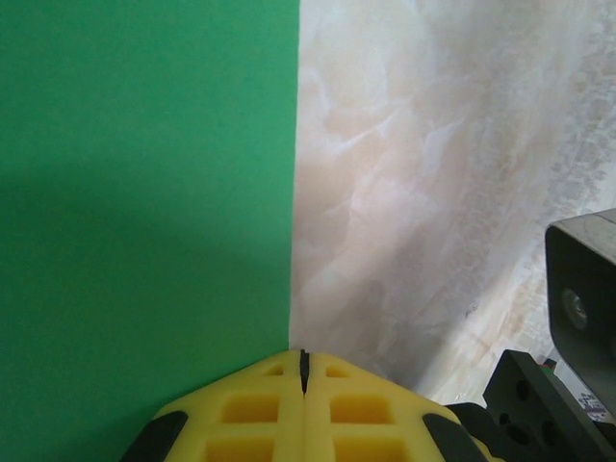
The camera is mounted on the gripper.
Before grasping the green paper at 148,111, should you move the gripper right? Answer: no
